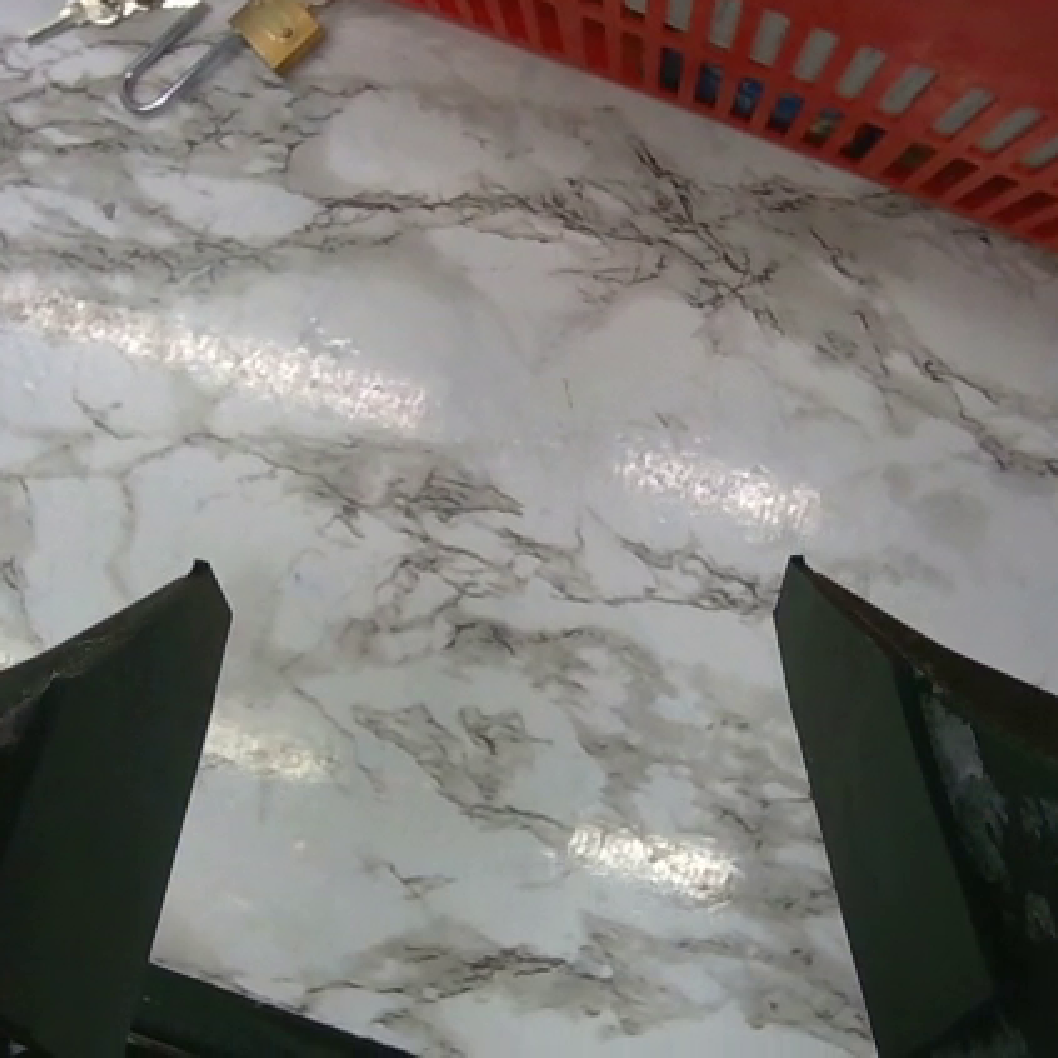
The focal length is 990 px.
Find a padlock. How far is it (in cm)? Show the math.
Pixel: (271, 21)
Opposite edges: (255, 48), (302, 1)
Apparent size = sqrt((302 - 255)**2 + (48 - 1)**2) = 66 px
Actual size ~ 2.7 cm
Depth = focal length * actual size / apparent size = 990 * 2.7 / 66 = 40.5 cm
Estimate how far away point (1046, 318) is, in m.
0.379
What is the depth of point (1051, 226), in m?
0.352
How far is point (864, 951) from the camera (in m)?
0.112
